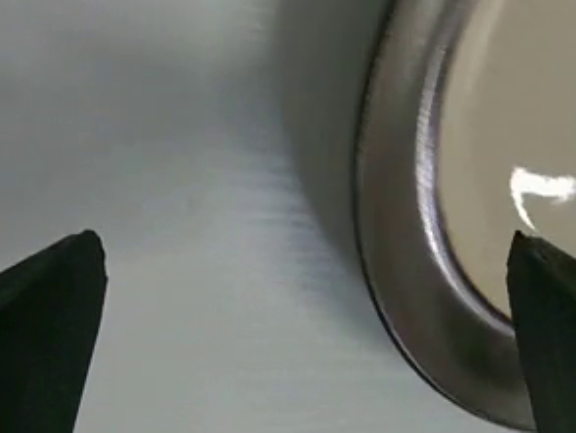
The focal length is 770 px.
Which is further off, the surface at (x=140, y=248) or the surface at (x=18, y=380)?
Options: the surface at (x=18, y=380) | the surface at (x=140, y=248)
the surface at (x=140, y=248)
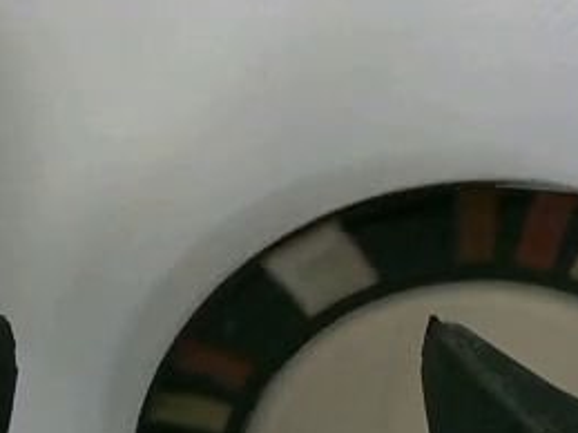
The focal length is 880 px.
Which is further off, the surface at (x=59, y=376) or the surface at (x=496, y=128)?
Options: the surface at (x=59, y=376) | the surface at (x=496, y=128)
the surface at (x=59, y=376)
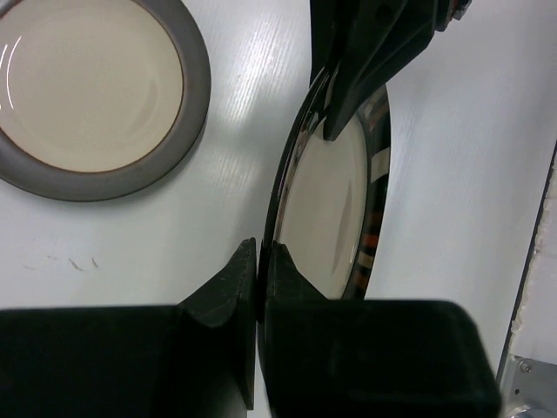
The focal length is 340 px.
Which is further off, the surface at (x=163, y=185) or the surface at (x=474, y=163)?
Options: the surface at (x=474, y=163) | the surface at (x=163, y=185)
the surface at (x=474, y=163)
